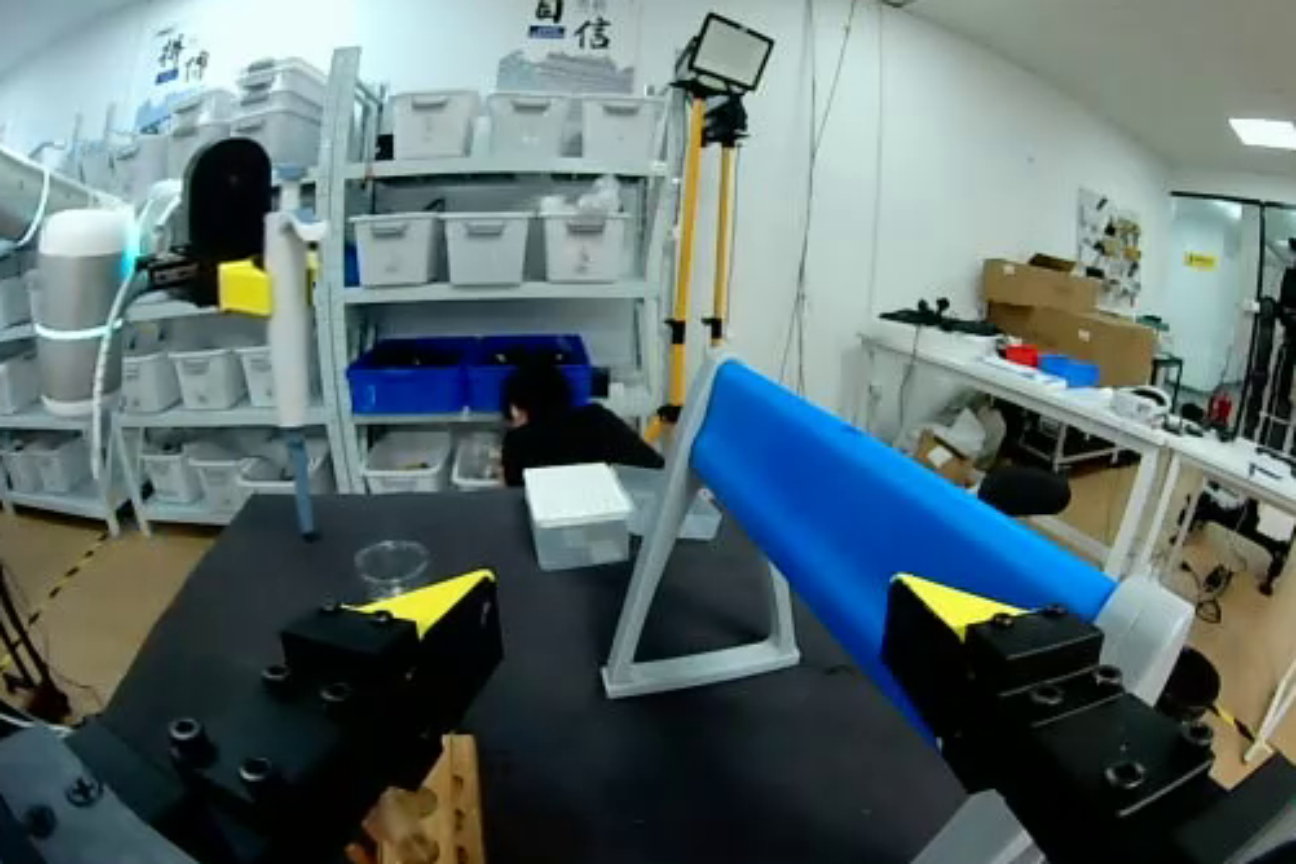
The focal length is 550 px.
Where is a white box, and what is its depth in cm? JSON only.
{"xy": [578, 503], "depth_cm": 56.8}
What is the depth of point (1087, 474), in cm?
266.3
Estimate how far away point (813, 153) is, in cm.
247.6
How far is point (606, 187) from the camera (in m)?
1.540
